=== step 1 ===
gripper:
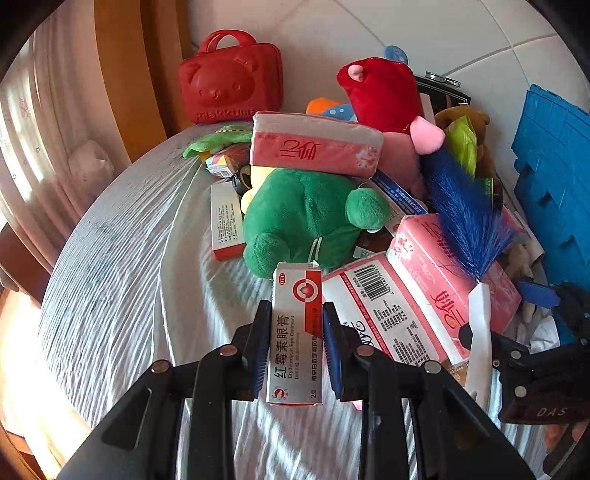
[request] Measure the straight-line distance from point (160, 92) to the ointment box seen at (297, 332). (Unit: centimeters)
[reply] 84.7 cm
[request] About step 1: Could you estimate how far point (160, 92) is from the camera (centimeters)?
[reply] 53.2 cm
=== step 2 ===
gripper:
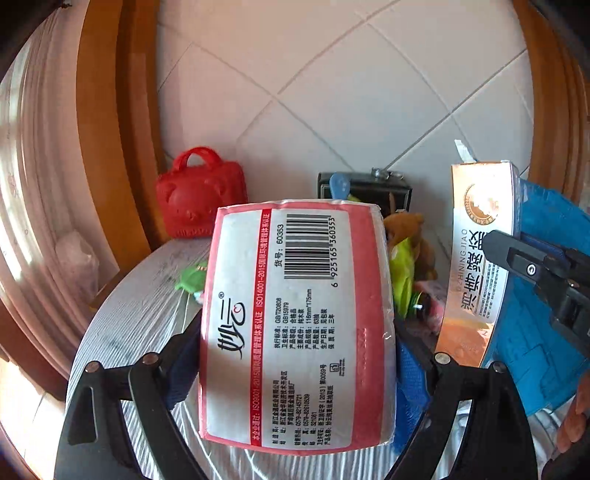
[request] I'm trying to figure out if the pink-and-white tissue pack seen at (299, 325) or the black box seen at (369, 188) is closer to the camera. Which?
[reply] The pink-and-white tissue pack
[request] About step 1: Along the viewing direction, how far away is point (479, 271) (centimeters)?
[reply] 11.6 cm
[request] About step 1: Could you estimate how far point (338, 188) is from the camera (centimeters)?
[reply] 18.6 cm
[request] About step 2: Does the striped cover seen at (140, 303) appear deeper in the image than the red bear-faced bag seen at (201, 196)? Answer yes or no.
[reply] No
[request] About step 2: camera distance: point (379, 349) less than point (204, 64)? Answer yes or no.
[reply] Yes
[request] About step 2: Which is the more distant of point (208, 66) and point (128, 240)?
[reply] Point (128, 240)
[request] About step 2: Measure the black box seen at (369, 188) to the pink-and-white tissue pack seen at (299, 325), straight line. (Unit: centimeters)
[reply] 58.3 cm
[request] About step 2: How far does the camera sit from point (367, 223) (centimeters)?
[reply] 9.8 cm
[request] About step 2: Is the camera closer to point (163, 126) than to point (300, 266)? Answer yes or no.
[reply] No
